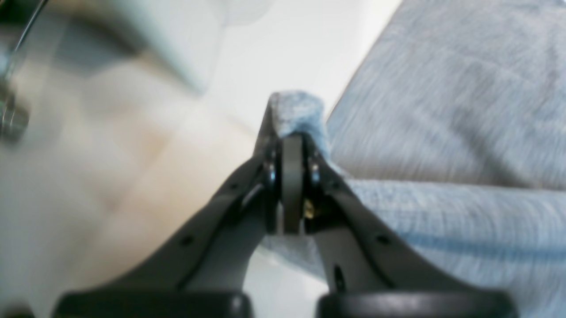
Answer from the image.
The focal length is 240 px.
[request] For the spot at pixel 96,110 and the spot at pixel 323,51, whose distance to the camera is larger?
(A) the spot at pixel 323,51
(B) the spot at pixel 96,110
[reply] (B) the spot at pixel 96,110
